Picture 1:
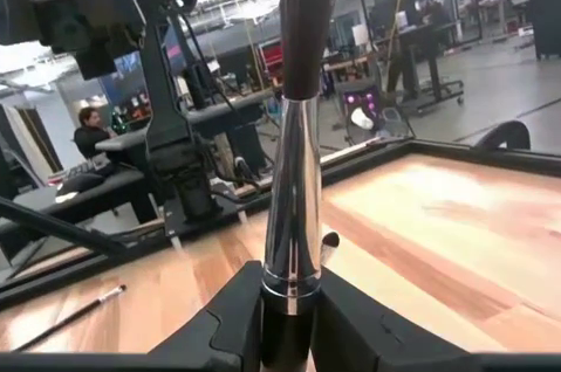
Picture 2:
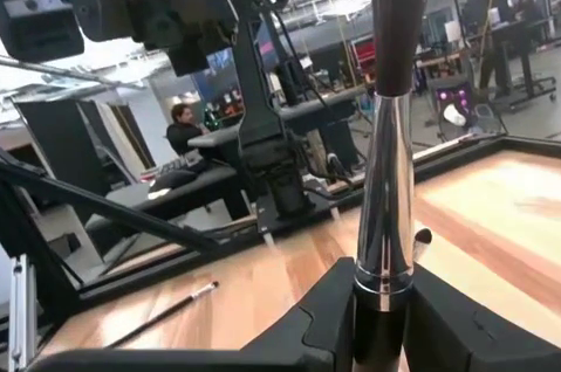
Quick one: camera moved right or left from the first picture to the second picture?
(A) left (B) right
A
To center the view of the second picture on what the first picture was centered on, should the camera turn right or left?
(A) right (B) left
A
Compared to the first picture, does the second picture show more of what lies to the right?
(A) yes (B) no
B
